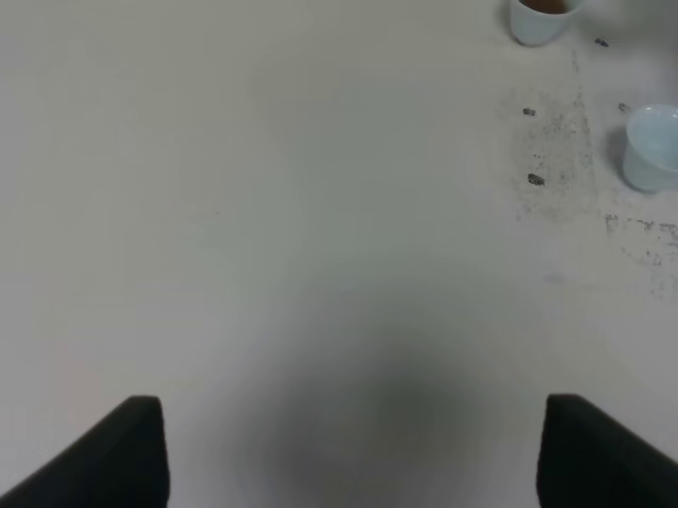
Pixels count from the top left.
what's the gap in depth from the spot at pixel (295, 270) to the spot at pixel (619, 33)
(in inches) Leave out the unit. 5.2
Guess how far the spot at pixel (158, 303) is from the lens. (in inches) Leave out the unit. 13.5
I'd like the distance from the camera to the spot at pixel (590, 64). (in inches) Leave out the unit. 18.6
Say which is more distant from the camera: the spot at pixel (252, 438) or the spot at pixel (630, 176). spot at pixel (630, 176)
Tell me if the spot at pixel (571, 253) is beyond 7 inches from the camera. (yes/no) Yes
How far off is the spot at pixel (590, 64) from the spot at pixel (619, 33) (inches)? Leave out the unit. 1.8
